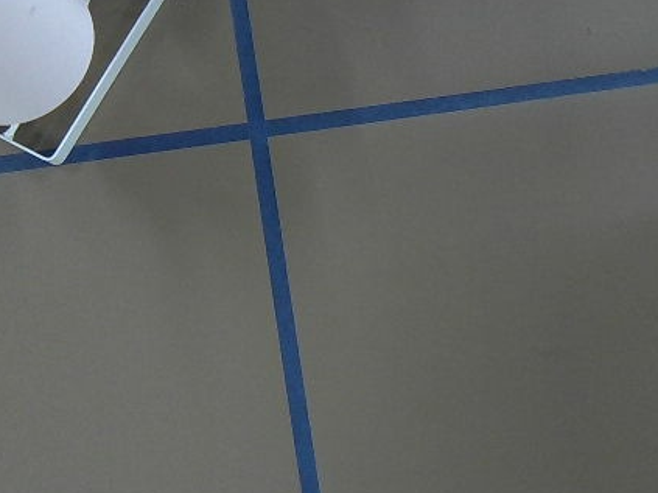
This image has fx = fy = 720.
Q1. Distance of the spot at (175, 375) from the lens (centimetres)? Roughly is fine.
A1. 41 centimetres.

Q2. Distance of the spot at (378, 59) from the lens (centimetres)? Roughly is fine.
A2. 42 centimetres.

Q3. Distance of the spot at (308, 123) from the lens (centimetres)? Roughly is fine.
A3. 42 centimetres.

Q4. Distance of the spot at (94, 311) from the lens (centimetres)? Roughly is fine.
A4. 41 centimetres.

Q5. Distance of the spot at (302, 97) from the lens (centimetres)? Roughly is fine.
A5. 42 centimetres.

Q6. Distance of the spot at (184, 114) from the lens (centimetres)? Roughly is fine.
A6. 42 centimetres.

